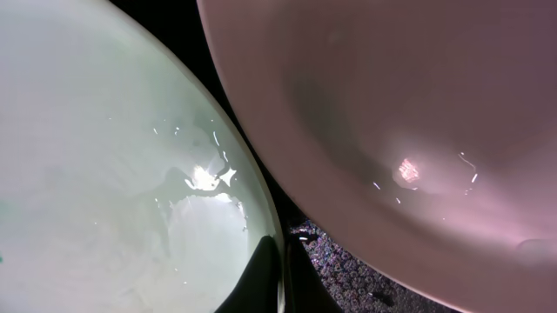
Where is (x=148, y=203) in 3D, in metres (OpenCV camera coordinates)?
(-0.050, 0.019, 0.109)

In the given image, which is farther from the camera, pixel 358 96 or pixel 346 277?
pixel 346 277

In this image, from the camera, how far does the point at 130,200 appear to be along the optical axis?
11.0 cm

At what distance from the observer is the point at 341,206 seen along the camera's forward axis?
0.283 ft

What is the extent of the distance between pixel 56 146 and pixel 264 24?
0.091 meters

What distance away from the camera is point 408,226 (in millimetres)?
90

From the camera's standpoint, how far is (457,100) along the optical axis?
0.263 ft

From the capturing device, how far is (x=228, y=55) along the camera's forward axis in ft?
0.243

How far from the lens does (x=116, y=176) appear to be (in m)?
0.107

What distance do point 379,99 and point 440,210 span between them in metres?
0.041

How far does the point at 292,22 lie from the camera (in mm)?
77

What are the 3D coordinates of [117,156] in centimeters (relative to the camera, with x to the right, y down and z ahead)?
(-5.9, 0.1, 10.4)

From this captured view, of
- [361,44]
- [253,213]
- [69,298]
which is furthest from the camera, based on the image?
[69,298]

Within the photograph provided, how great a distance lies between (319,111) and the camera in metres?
0.083

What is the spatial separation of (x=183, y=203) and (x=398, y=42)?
0.293ft

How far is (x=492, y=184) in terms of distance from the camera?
8.6 centimetres

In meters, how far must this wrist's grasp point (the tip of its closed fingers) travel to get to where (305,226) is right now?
0.017

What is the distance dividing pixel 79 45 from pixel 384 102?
0.315 feet

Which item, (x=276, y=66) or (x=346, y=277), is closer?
(x=276, y=66)

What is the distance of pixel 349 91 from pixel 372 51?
12 millimetres

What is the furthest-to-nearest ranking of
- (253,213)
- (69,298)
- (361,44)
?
(69,298), (253,213), (361,44)

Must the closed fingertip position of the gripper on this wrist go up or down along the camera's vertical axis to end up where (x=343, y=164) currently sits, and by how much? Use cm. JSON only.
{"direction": "up", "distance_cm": 3.2}

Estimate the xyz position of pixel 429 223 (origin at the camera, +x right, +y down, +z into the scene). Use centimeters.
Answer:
(4.9, 2.2, 9.0)

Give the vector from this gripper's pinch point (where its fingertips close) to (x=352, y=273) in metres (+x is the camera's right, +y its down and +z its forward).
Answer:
(0.030, 0.011, 0.015)

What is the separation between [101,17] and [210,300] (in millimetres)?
111

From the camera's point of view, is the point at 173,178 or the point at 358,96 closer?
the point at 358,96

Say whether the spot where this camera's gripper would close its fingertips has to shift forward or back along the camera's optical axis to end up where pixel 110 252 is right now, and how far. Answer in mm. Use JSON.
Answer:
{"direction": "forward", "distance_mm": 27}
